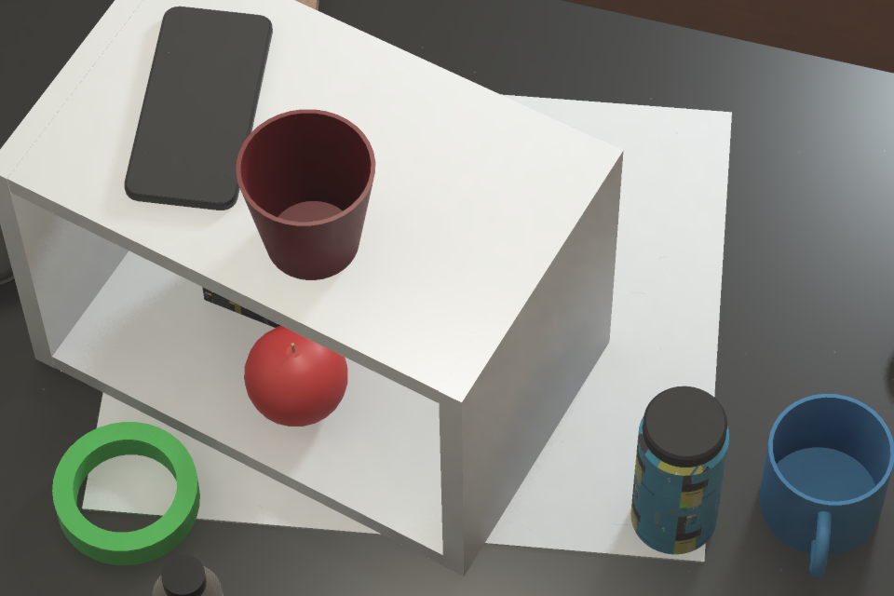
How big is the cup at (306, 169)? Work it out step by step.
Actual span: about 11.2 cm
Endpoints: (282, 113), (348, 266)
Span in pixels = sqrt((348 - 282)^2 + (266 - 113)^2) = 167 px
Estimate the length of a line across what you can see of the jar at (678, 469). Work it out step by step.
Actual span: about 6.2 cm
Endpoints: (635, 465), (724, 474)
Span in pixels = sqrt((724 - 635)^2 + (474 - 465)^2) = 89 px
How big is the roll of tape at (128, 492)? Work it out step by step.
Actual span: about 10.5 cm
Endpoints: (55, 506), (198, 480)
Span in pixels = sqrt((198 - 55)^2 + (506 - 480)^2) = 145 px
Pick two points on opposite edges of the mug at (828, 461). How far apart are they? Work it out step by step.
Actual span: about 11.8 cm
Endpoints: (810, 556), (842, 396)
Span in pixels = sqrt((842 - 810)^2 + (556 - 396)^2) = 163 px
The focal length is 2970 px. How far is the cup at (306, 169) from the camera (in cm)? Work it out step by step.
Distance = focal length * actual span / span in pixels = 2970 * 11.2 / 167 = 199.2 cm
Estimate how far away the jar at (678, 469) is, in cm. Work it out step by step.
Distance = focal length * actual span / span in pixels = 2970 * 6.2 / 89 = 206.9 cm
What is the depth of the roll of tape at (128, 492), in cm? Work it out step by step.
Distance = focal length * actual span / span in pixels = 2970 * 10.5 / 145 = 215.1 cm
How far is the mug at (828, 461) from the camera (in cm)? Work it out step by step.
Distance = focal length * actual span / span in pixels = 2970 * 11.8 / 163 = 215.0 cm
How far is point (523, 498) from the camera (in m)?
2.179
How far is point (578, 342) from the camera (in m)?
2.152
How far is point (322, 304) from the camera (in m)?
1.961
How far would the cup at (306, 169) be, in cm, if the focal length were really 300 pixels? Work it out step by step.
Distance = focal length * actual span / span in pixels = 300 * 11.2 / 167 = 20.1 cm
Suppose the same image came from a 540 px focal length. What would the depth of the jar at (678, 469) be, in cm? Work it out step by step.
Distance = focal length * actual span / span in pixels = 540 * 6.2 / 89 = 37.6 cm
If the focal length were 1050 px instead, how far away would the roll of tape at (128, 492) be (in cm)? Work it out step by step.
Distance = focal length * actual span / span in pixels = 1050 * 10.5 / 145 = 76.0 cm
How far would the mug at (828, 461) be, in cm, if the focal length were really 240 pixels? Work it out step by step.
Distance = focal length * actual span / span in pixels = 240 * 11.8 / 163 = 17.4 cm
